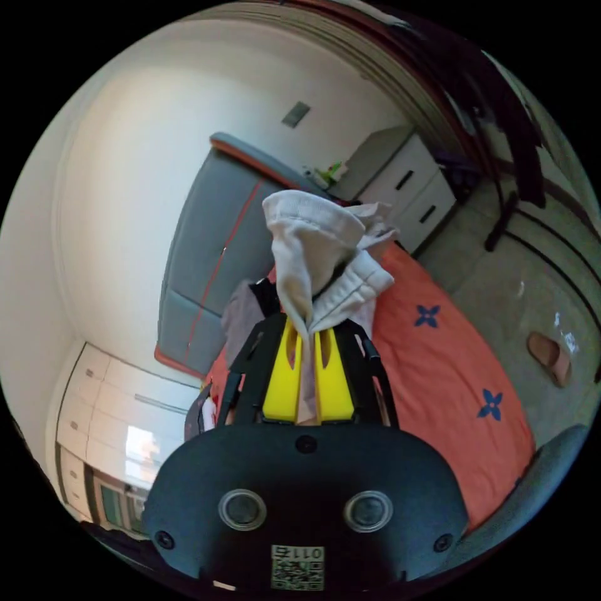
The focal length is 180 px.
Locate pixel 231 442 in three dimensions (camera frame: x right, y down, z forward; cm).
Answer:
(-2.2, 4.2, 4.3)

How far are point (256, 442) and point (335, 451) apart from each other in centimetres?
2.4

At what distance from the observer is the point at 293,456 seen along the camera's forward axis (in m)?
0.041

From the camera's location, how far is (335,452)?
1.63 inches

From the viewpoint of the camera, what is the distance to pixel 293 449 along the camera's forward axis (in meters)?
0.043

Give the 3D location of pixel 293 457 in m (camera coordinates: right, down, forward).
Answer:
(-0.002, 0.044, 0.041)

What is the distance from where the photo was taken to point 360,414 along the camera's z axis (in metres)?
0.057

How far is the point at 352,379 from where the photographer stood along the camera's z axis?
0.228 feet

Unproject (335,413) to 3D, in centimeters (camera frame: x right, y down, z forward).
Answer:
(1.3, 4.0, 5.9)

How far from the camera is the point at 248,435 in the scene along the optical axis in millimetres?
46

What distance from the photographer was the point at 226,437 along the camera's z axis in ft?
0.144

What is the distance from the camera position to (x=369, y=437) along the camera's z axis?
0.044 m

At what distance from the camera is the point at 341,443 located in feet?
0.143
